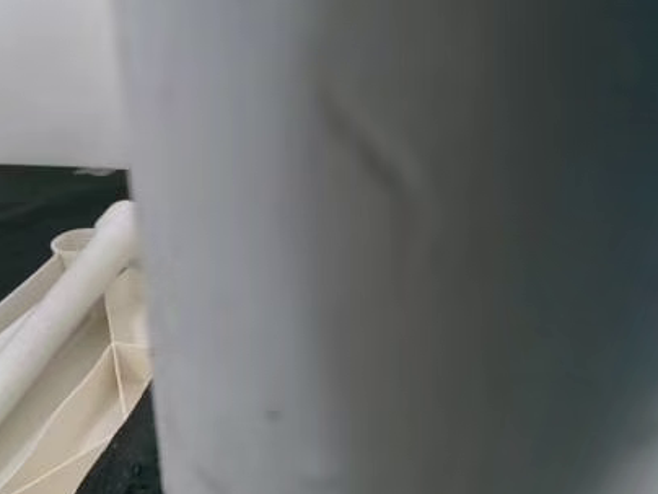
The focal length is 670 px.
[request] What depth would a depth sensor at the camera report for the spot at pixel (54, 488)?
[reply] 32.1 cm
[request] How far off is the spot at pixel (207, 77) from the spot at pixel (108, 385)?
[reply] 37.6 cm
[request] Now determine: the spot at pixel (108, 385) or the spot at pixel (434, 284), which is farther from the camera?
[reply] the spot at pixel (108, 385)
[request] The spot at pixel (74, 398) is it farther from camera than the spot at pixel (207, 77)? Return a boolean.
[reply] true
[request] Need depth of the spot at pixel (627, 444) from the camera.
[reply] 5.6 cm
[request] depth from camera for the spot at pixel (105, 405)
[reply] 38.0 cm
